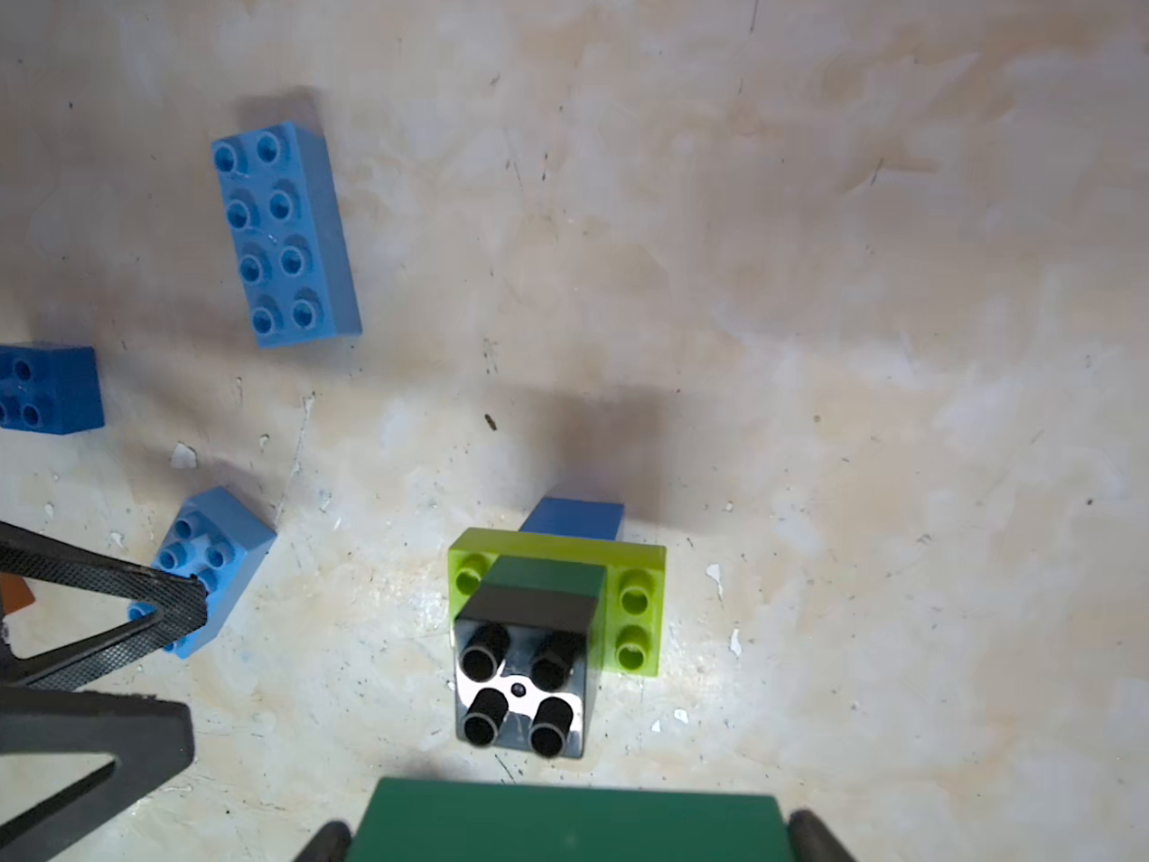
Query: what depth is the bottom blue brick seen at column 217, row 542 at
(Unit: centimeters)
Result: About 24.1 cm
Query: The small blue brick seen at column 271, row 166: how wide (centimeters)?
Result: About 3.6 cm
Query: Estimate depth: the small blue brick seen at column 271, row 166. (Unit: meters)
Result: About 0.197 m
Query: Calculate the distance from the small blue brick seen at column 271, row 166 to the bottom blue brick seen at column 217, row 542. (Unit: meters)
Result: About 0.131 m
